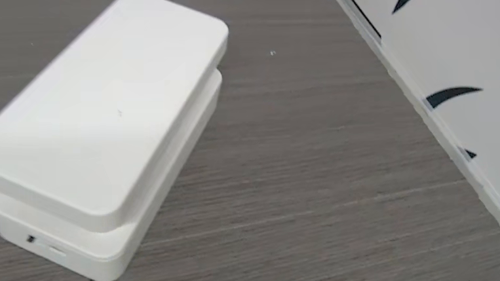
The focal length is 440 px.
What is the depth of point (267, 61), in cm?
34.7
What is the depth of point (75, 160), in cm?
18.0
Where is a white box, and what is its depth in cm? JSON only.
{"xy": [79, 156], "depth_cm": 18.2}
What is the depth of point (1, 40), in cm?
30.1
